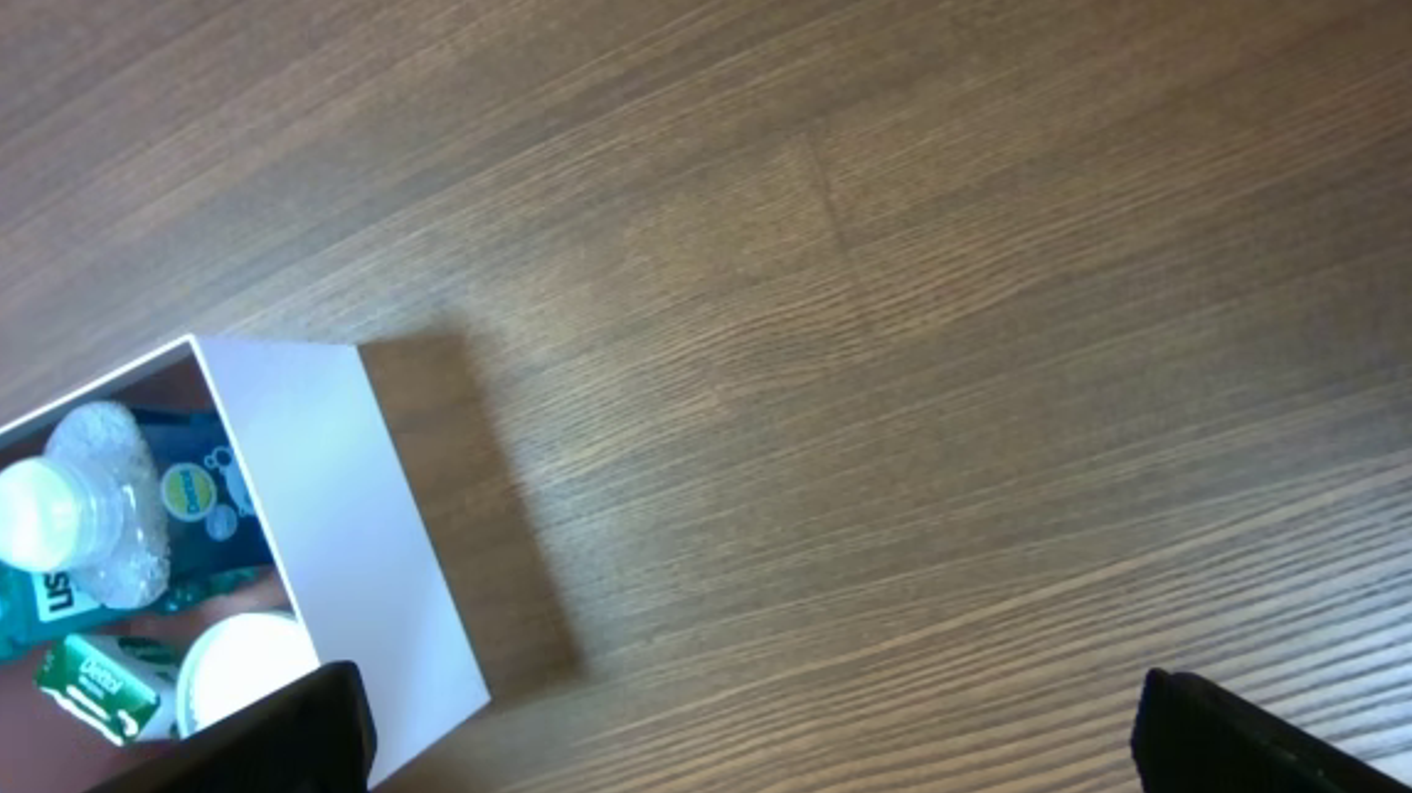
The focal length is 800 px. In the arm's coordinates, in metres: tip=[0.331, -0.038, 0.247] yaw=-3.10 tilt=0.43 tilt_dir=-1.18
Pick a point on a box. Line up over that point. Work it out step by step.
Box: at (292, 392)
Spot straight below the gripper: (867, 477)
Gap right in the picture ~ -0.244 m
Gap up in the picture ~ 0.035 m
Picture right, in the arm's axes = (cos(yaw), sin(yaw)) = (cos(-3.10), sin(-3.10)) = (-0.999, -0.042)
Picture up, in the arm's axes = (-sin(yaw), cos(yaw)) = (0.042, -0.999)
Move = gap right * picture right + gap up * picture up = -0.244 * (-0.999, -0.042) + 0.035 * (0.042, -0.999) = (0.245, -0.025) m
Goal = tip + move = (0.331, -0.038) + (0.245, -0.025) = (0.576, -0.063) m
Length of the move = sqrt(0.245**2 + (-0.025)**2) = 0.246 m
Lined up to begin with (within 0.02 m)? 0.246 >= 0.02, so no
